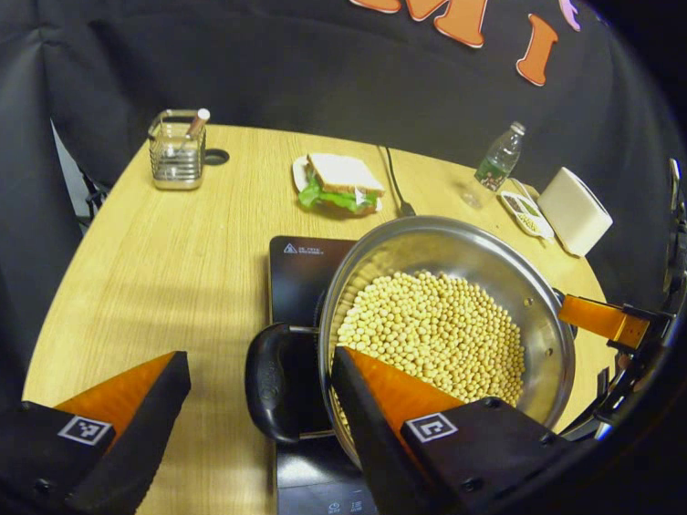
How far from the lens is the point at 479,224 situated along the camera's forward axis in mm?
582

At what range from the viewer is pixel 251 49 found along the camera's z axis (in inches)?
17.38

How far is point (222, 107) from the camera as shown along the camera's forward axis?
54.4cm

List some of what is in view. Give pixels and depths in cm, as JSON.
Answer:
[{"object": "black induction cooktop", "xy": [305, 267], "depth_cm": 28.9}]

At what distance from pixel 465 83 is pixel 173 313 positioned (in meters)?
0.820

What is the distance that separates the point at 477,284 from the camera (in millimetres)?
291

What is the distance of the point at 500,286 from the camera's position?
11.30 inches

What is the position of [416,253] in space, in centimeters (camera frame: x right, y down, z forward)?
(6.7, -0.3, 26.0)

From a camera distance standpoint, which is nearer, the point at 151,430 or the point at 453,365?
the point at 151,430

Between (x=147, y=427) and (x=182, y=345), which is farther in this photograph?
(x=182, y=345)

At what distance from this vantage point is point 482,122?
2.265ft

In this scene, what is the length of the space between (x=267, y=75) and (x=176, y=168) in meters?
0.356

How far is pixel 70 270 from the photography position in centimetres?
22.1

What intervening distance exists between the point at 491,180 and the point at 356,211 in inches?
13.86

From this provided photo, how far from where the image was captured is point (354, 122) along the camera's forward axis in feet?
2.121

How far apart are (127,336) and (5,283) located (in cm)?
43.5

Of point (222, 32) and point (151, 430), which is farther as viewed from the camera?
point (222, 32)

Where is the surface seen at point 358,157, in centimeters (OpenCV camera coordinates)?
(4.2, -24.4, 60.7)
